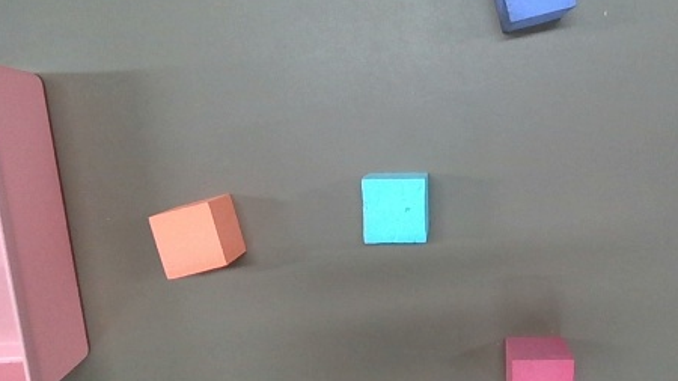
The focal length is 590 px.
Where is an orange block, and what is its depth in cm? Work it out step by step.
Position in the image: (199, 238)
Opposite edges: (158, 249), (238, 226)
Span in pixels = √((238 - 158)² + (249 - 226)²) = 83 px
Real span ≈ 7.6 cm
Depth = focal length × real span / span in pixels = 590 × 7.6 / 83 = 54.0 cm
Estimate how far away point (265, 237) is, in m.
0.600
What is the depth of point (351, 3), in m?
0.563
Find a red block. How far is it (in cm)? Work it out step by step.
Position in the image: (541, 366)
Opposite edges: (506, 377), (574, 377)
Span in pixels = 574 - 506 = 68 px
Real span ≈ 6.4 cm
Depth = focal length × real span / span in pixels = 590 × 6.4 / 68 = 55.5 cm
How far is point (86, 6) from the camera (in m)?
0.569
